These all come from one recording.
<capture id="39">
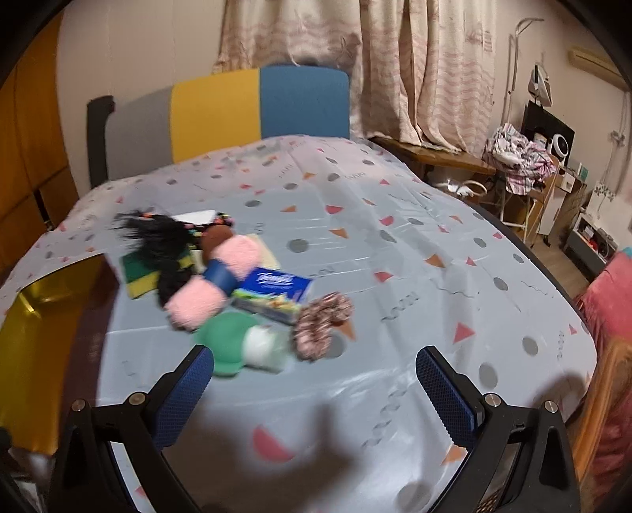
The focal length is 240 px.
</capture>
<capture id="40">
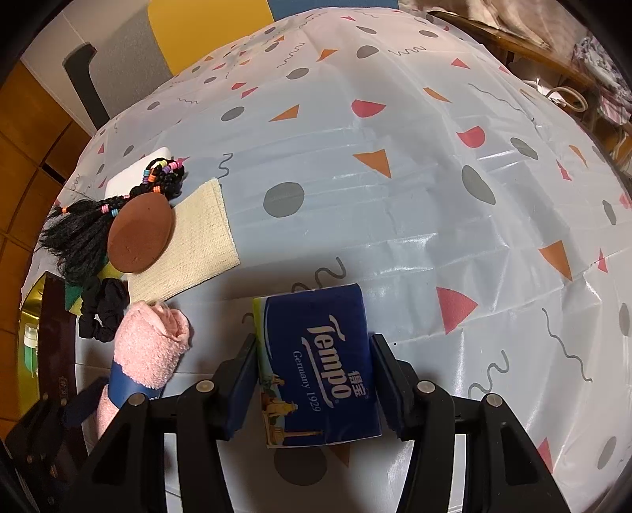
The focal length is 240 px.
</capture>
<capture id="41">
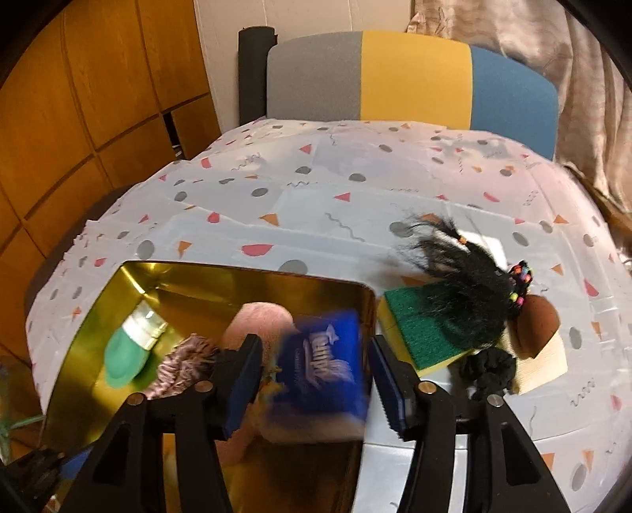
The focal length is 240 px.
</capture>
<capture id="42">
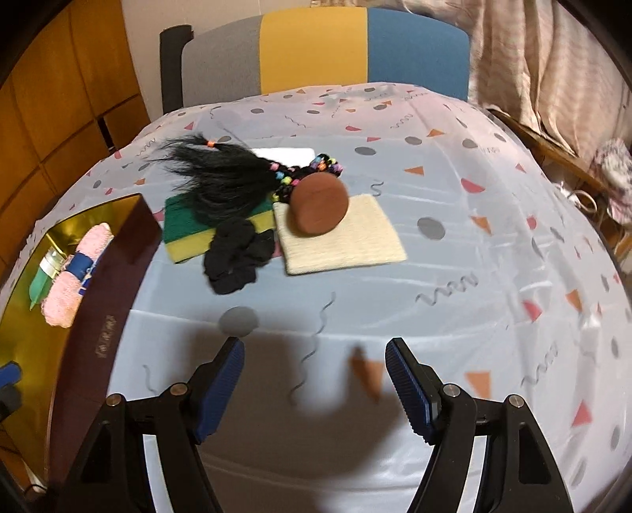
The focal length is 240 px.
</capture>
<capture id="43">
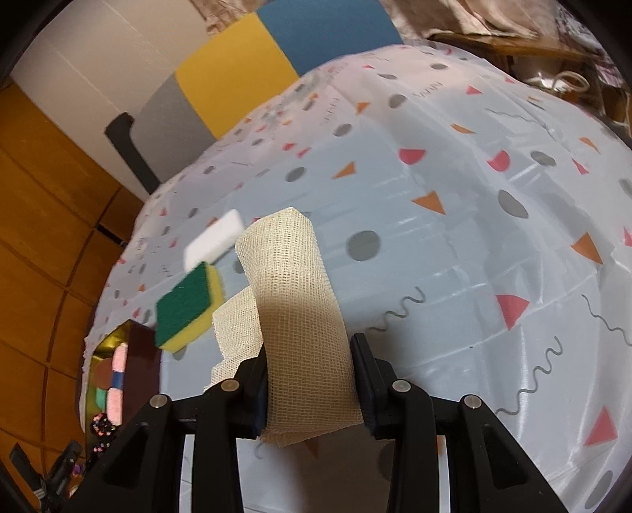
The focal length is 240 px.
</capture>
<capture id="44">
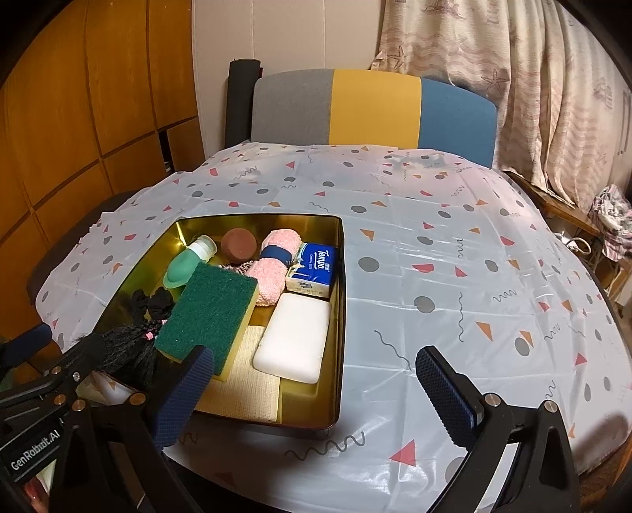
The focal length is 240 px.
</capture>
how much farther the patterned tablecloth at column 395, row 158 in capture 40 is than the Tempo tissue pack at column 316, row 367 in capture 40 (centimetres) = 5.7
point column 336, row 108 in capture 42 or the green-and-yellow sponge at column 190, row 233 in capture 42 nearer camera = green-and-yellow sponge at column 190, row 233 in capture 42
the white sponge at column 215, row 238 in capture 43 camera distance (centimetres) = 28.9
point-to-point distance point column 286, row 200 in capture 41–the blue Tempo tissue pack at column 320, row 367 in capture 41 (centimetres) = 28.9
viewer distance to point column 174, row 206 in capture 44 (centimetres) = 51.1
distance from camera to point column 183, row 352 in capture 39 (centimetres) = 21.4
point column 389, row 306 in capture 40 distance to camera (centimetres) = 12.7
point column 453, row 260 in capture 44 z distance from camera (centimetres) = 36.0
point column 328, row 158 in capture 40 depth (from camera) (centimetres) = 17.2
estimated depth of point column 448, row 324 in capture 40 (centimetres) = 11.4
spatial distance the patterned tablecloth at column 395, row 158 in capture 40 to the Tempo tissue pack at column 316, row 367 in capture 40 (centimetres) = 14.9
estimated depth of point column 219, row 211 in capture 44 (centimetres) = 45.5
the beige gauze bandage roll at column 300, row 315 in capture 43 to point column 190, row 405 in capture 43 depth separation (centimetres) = 3.1
